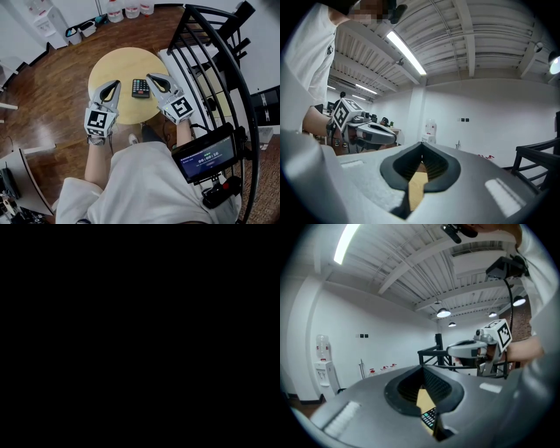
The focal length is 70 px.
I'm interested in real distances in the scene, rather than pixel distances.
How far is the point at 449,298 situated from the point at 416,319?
1816mm

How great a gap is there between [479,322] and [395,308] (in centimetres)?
616.4

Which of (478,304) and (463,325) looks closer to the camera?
(478,304)

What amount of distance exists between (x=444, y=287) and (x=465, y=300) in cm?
173.6

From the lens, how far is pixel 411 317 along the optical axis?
3030 millimetres

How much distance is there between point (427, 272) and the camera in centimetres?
145.8

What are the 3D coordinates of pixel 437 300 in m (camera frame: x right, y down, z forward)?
(0.595, -1.226, 2.158)

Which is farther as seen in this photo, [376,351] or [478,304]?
[478,304]

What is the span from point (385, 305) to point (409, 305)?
1219 mm

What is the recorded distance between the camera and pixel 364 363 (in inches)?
49.05

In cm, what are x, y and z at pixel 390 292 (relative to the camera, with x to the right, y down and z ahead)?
(-107.5, -149.3, 203.4)

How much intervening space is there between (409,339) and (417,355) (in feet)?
3.100

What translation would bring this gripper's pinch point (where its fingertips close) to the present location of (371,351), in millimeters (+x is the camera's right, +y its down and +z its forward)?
(-1270, 401, 1351)

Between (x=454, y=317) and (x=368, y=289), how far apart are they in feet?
20.170

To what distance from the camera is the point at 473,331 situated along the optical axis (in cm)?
462.2

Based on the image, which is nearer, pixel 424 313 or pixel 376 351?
pixel 376 351

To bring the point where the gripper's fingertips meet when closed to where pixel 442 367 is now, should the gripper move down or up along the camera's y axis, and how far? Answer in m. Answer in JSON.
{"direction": "down", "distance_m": 0.392}

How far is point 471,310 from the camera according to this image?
175.40 inches

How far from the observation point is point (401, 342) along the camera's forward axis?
7.645 feet

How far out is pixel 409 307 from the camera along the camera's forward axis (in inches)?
112.34

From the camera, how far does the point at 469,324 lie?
190.85 inches

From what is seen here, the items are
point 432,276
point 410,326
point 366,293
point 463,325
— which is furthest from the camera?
point 463,325

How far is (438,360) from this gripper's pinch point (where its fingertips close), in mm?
1885

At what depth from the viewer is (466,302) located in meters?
3.126

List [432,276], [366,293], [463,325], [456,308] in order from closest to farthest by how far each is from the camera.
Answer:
[366,293]
[432,276]
[456,308]
[463,325]

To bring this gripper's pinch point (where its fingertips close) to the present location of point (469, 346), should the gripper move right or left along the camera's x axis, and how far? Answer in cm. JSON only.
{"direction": "right", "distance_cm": 11.8}

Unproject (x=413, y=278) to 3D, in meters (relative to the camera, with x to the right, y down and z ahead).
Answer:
(-0.189, -1.676, 1.613)
